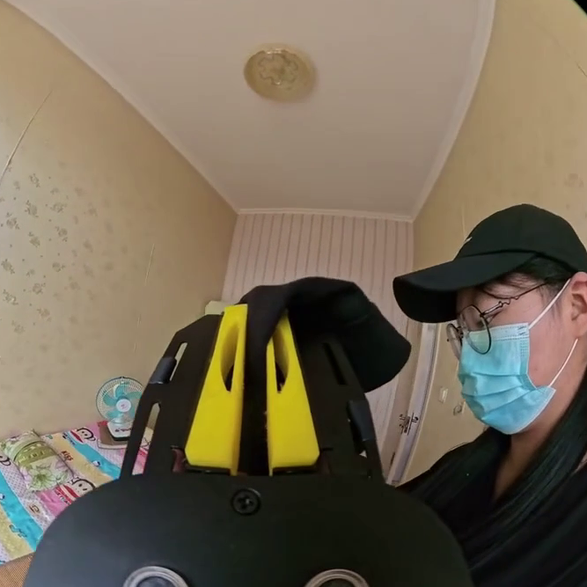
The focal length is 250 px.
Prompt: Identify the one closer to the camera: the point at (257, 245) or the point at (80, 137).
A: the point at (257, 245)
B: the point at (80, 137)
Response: B

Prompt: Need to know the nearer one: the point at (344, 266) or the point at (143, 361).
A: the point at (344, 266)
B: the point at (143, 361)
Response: B

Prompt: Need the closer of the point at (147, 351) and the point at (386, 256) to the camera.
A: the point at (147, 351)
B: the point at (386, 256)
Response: A

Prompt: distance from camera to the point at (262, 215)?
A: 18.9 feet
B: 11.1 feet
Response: B

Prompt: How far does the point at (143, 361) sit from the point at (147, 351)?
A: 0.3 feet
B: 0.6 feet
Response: A

